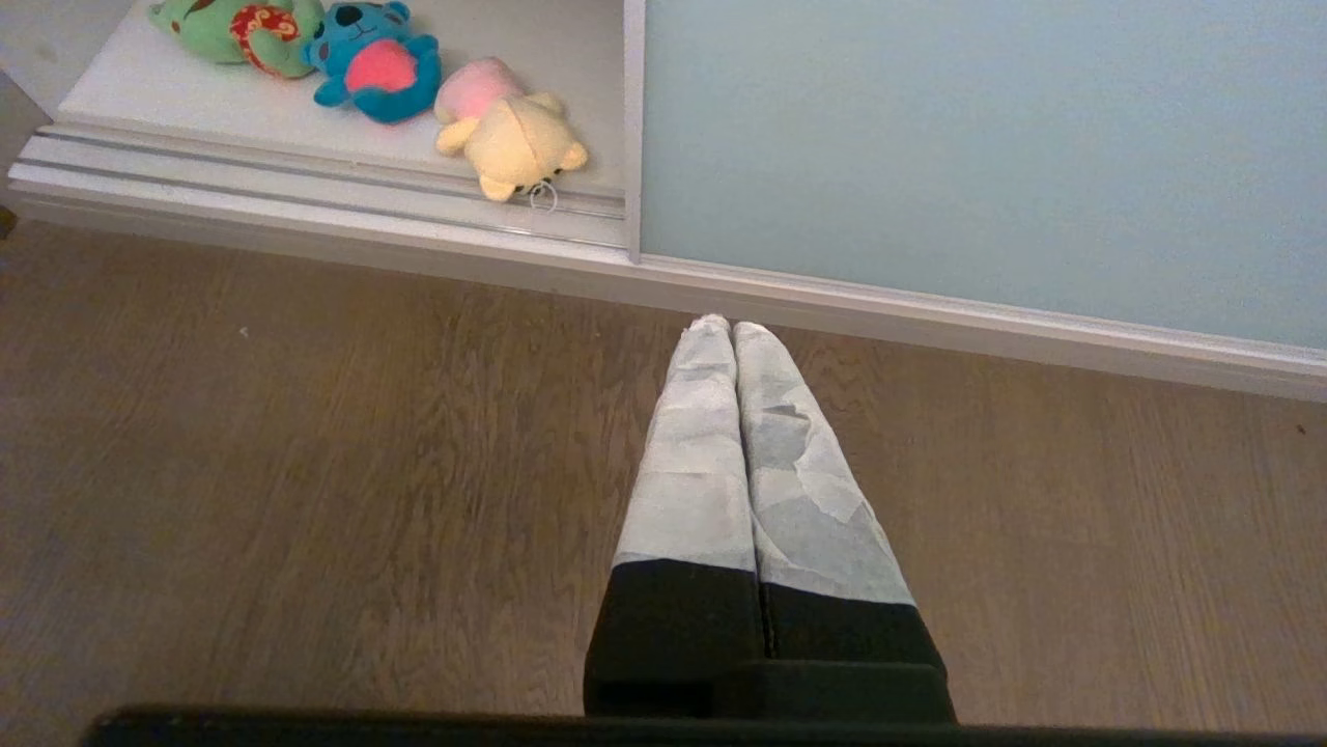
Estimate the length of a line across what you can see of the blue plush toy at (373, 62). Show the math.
True size ≈ 15.8 cm
Edges: (311, 64), (440, 61)
Size in the image = √((440 − 311)² + (64 − 61)²) = 129 px
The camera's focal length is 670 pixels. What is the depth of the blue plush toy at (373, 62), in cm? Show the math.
Depth = focal length × true size ÷ size in the image = 670 × 15.8 ÷ 129 = 82.1 cm
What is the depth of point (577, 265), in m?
0.782
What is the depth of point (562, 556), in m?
0.697
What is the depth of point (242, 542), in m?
0.682
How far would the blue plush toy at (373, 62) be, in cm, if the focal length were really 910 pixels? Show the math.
Depth = focal length × true size ÷ size in the image = 910 × 15.8 ÷ 129 = 111.5 cm
